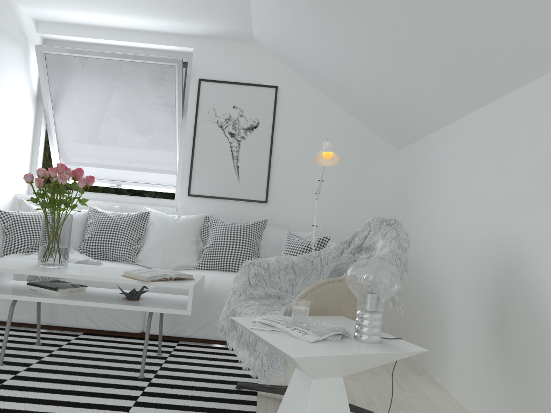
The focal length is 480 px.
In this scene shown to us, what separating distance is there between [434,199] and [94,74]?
10.3 feet

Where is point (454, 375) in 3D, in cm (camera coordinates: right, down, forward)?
(101, 95, 269)

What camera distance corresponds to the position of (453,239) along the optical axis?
9.46ft

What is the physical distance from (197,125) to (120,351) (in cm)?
215

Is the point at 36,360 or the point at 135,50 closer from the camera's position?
the point at 36,360

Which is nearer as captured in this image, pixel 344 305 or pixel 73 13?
pixel 344 305

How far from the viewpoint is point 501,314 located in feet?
7.32

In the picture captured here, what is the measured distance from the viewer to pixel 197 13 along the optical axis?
12.5 feet

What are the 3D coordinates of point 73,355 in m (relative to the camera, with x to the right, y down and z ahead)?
(-1.18, 0.87, 2.78)

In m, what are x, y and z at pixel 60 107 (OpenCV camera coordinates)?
(-2.02, -0.93, 4.48)

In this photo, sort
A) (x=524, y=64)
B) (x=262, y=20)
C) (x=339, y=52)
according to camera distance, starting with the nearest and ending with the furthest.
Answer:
(x=524, y=64), (x=339, y=52), (x=262, y=20)

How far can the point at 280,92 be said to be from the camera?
14.3ft

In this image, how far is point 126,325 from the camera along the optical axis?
3206mm

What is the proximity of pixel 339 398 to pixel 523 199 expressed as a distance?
4.03 ft

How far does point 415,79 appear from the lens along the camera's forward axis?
2.88m

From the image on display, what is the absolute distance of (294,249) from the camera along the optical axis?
3483 mm

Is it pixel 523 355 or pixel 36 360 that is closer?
pixel 523 355

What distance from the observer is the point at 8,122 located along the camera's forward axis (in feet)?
13.1

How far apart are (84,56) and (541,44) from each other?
3.67 meters

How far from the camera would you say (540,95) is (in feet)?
6.77

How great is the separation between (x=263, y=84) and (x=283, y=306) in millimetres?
2598

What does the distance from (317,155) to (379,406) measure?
1.36 meters

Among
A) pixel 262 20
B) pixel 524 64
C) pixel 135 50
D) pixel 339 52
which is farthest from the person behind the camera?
pixel 135 50
